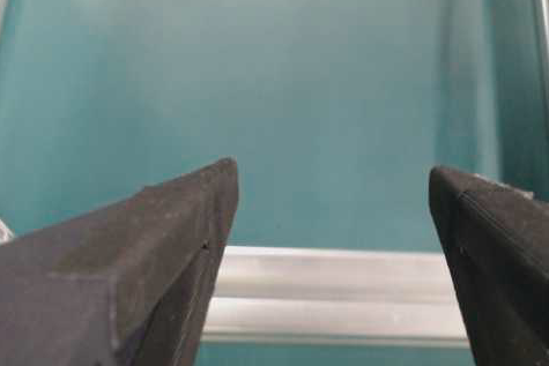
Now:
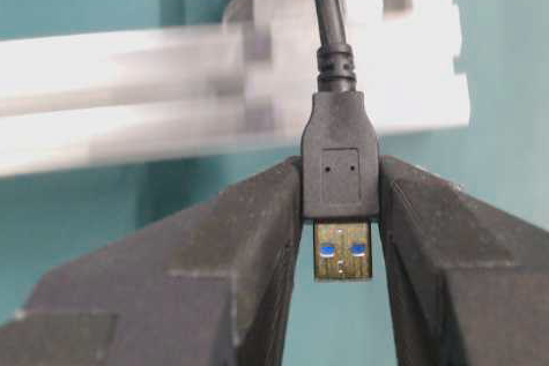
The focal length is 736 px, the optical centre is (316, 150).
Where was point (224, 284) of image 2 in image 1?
on the gripper
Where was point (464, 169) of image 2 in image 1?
out of view
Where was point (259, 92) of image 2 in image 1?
hidden
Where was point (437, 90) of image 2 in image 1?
out of view
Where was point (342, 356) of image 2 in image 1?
out of view
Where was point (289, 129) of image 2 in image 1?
out of view
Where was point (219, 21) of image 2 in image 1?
hidden
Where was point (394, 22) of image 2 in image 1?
out of view
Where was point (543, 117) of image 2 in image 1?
out of view
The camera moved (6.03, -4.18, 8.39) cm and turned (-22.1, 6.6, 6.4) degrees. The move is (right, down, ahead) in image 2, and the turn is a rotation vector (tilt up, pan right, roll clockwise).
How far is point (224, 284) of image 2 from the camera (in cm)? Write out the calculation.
Same point in image 1: it moves with the camera, so can't triangulate
Depth ≈ 7.8 cm
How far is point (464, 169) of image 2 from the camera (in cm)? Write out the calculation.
Same point in image 1: out of view, so can't triangulate
Depth ≈ 22.1 cm
